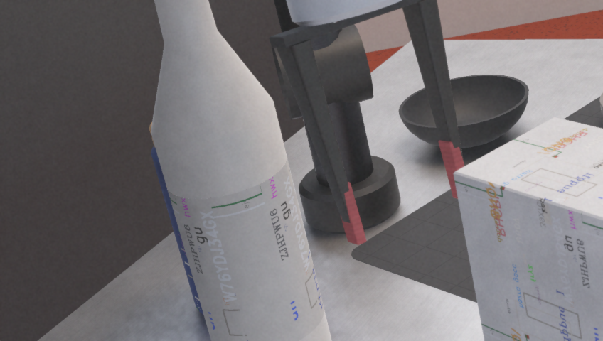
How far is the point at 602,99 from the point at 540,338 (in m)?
0.56

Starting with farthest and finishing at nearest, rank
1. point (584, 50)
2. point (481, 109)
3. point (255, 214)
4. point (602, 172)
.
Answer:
point (584, 50)
point (481, 109)
point (255, 214)
point (602, 172)

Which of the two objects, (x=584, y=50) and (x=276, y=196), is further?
(x=584, y=50)

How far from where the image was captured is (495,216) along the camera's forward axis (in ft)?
1.69

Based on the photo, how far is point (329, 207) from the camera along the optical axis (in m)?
0.97

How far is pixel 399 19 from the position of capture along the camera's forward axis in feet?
11.99

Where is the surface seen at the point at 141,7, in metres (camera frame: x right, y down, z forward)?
(-0.165, -0.168, 1.267)

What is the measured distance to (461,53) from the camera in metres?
1.29

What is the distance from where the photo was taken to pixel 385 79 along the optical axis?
1.27 meters

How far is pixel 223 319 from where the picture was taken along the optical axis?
76.4cm

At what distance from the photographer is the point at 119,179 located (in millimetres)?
1254

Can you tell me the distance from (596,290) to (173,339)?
0.46 metres

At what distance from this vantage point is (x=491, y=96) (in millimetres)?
1123

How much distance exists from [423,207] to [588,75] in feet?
0.90

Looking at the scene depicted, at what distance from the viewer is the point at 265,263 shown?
744 millimetres

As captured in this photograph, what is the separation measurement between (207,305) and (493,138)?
14.93 inches

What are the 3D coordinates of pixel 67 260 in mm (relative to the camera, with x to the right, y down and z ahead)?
(-228, 87, 1200)

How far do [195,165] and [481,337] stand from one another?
0.23m

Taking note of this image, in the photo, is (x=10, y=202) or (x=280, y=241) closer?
(x=280, y=241)

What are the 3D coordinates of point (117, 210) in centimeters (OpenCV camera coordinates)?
(-18.7, 4.1, 125.5)

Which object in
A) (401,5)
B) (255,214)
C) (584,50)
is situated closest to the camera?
(401,5)

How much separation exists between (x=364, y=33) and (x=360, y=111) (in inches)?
107.87

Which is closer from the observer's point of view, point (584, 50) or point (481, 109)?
point (481, 109)
